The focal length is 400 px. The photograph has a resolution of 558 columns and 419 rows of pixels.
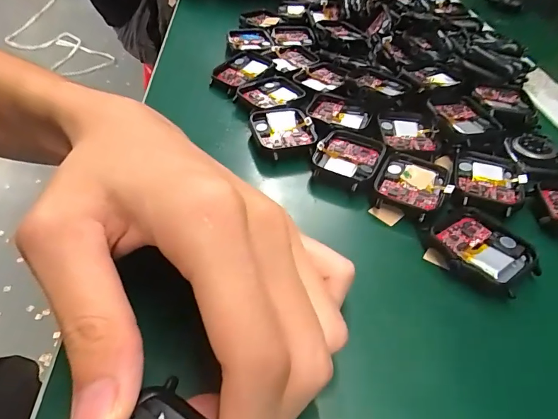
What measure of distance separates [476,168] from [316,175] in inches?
3.75

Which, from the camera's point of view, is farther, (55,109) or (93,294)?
(55,109)

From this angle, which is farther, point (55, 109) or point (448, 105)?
point (448, 105)

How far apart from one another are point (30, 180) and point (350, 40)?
4.285 feet

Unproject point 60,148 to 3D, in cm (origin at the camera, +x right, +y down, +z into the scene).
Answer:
(-11.4, -3.2, 20.8)

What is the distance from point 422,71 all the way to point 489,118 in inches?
2.69

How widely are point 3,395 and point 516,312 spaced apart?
1.070ft

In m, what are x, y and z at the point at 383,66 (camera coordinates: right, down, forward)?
(0.079, -0.107, 0.302)

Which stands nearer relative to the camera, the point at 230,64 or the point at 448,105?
the point at 448,105

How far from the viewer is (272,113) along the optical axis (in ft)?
0.859

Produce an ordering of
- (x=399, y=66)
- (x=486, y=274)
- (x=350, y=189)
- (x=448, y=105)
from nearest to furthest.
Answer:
(x=486, y=274), (x=350, y=189), (x=448, y=105), (x=399, y=66)

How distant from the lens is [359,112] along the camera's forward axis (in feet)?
0.899

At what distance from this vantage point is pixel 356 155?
24.0 cm

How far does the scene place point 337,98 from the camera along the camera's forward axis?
280 millimetres

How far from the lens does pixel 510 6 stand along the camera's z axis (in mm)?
491

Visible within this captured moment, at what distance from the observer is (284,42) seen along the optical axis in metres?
0.351

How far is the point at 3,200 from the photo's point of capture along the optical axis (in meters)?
1.289

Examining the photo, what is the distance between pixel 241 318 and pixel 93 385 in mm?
44

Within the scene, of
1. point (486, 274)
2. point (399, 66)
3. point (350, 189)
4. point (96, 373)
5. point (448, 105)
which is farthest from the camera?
point (399, 66)

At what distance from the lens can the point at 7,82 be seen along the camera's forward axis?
0.226 m

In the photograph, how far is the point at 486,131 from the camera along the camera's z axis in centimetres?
24.8

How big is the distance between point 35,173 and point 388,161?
137.2 cm

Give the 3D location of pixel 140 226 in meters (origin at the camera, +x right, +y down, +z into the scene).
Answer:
(-0.044, 0.006, 0.128)
